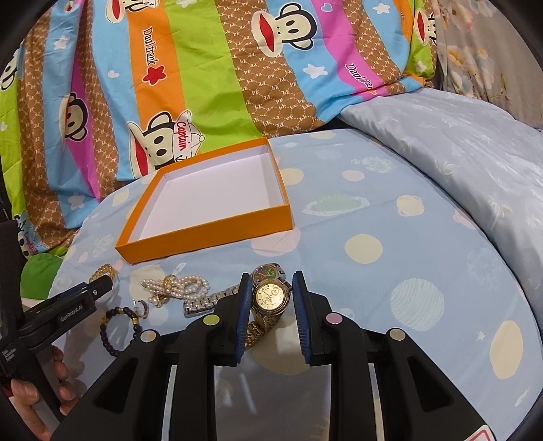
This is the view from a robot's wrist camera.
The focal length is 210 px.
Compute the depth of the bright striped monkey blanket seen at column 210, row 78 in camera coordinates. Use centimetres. 42.3 cm
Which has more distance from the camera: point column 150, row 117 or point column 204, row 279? Point column 150, row 117
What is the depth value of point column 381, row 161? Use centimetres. 27.9 cm
